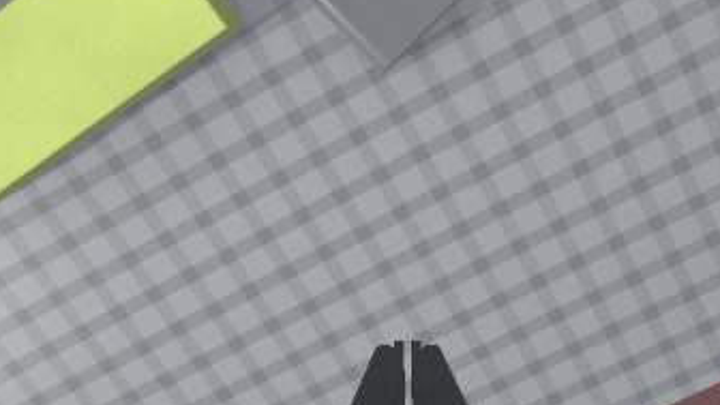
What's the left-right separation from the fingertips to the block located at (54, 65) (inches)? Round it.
Left by 3 inches.
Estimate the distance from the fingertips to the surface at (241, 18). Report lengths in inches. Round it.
5 inches.
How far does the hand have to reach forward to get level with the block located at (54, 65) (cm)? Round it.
8 centimetres.
